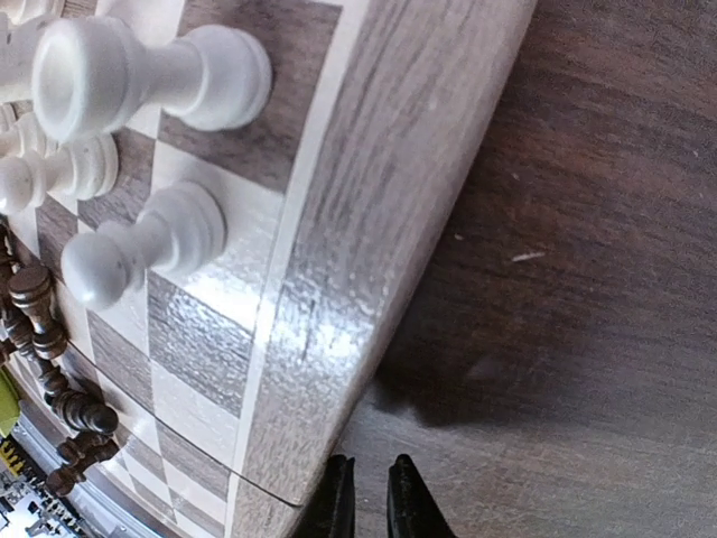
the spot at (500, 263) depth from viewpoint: 8 centimeters
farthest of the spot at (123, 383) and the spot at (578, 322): The spot at (123, 383)
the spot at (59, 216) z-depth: 9 centimeters
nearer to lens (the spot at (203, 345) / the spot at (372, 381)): The spot at (203, 345)
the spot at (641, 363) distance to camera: 7 centimeters
